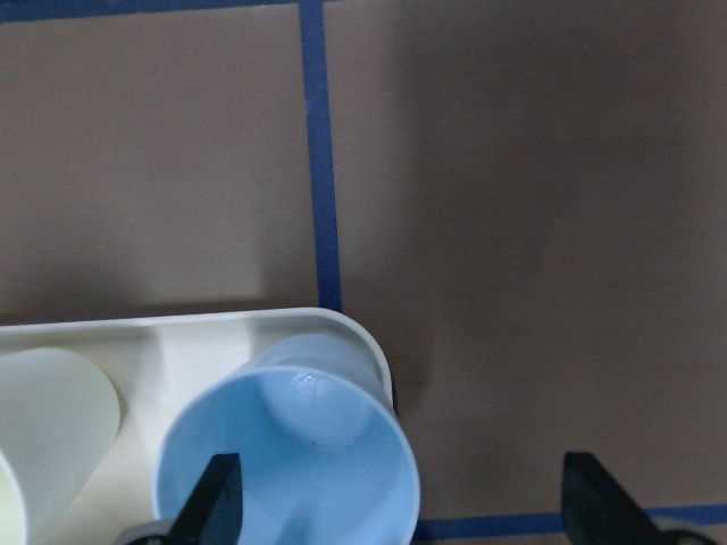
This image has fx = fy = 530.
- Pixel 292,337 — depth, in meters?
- Pixel 292,337 sits about 0.230 m away.
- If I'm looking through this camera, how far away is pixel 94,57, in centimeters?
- It's 21.8 cm away.
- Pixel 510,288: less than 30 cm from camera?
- yes
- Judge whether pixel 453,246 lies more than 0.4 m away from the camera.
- no
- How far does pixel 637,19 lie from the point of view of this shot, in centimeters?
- 21.5 cm from the camera.
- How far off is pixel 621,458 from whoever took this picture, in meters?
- It's 0.239 m away.
